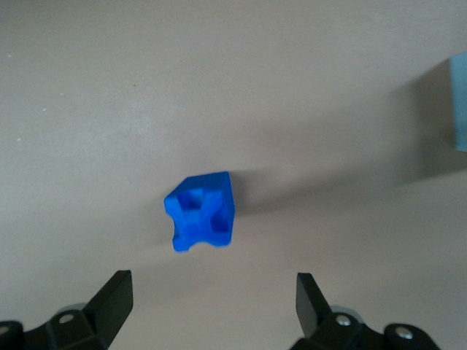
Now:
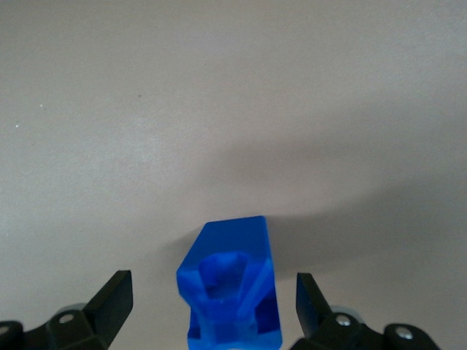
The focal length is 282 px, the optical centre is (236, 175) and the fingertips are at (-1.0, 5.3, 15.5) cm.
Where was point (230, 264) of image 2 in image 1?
[198, 196]
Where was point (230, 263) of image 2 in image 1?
[198, 195]
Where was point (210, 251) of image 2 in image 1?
[185, 189]
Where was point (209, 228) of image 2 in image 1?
[187, 179]
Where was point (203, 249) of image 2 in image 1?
[181, 188]
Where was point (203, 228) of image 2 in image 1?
[183, 180]
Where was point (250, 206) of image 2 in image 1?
[218, 165]
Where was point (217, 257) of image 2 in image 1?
[189, 192]
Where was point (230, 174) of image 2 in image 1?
[203, 142]
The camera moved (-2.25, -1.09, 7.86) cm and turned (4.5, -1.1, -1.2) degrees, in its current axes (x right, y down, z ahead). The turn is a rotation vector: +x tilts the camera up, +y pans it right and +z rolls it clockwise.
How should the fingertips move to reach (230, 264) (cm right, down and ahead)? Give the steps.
Same point in image 1: (198, 196)
Lens distortion: small
With the camera's turn undone = (198, 196) rotated by (-4.5, 1.1, 1.2) degrees = (203, 218)
Disparity in y = 218 − 264 = -46 px
Pixels from centre = 218 − 175 = 43 px
Depth = (focal length × move down − pixels from centre × move ahead) ÷ disparity = (282 × (-1.09) − 43 × 7.86) ÷ (-46) = (-307.38 − 337.98) ÷ (-46) = -645.36 ÷ (-46) = 14.0 cm
Right of the camera = (x − centre x) × depth ÷ focal length = (230 − 236) × 14.0 ÷ 282 = -0.3 cm
Down from the camera = (y − centre y) × depth ÷ focal length = (264 − 175) × 14.0 ÷ 282 = 4.4 cm
Offset = (right, down, depth) − fingertips = (-0.3, 4.4, 14.0) − (-1.0, 5.3, 15.5) = (0.7, -0.9, -1.5) cm
Between the fingers? maybe
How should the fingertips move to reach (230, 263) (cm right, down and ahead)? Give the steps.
Same point in image 1: (198, 195)
Lens distortion: small
With the camera's turn undone = (198, 195) rotated by (-4.5, 1.1, 1.2) degrees = (203, 217)
Disparity in y = 217 − 263 = -46 px
Pixels from centre = 217 − 175 = 42 px
Depth = (focal length × move down − pixels from centre × move ahead) ÷ disparity = (282 × (-1.09) − 42 × 7.86) ÷ (-46) = (-307.38 − 330.12) ÷ (-46) = -637.5 ÷ (-46) = 13.9 cm
Right of the camera = (x − centre x) × depth ÷ focal length = (230 − 236) × 13.9 ÷ 282 = -0.3 cm
Down from the camera = (y − centre y) × depth ÷ focal length = (263 − 175) × 13.9 ÷ 282 = 4.3 cm
Offset = (right, down, depth) − fingertips = (-0.3, 4.3, 13.9) − (-1.0, 5.3, 15.5) = (0.7, -1.0, -1.6) cm
Between the fingers? maybe
